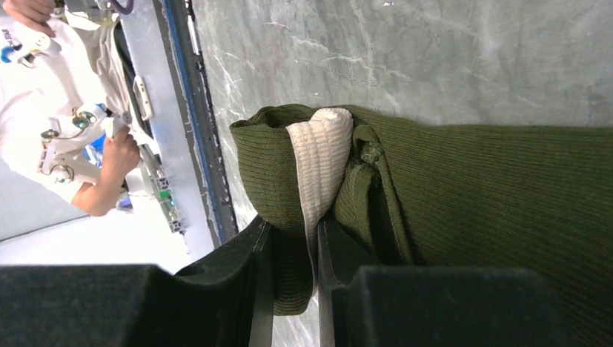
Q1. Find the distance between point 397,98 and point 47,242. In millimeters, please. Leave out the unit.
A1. 2648

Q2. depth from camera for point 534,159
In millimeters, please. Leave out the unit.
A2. 67

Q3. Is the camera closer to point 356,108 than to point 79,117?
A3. yes

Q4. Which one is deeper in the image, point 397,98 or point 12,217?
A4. point 12,217

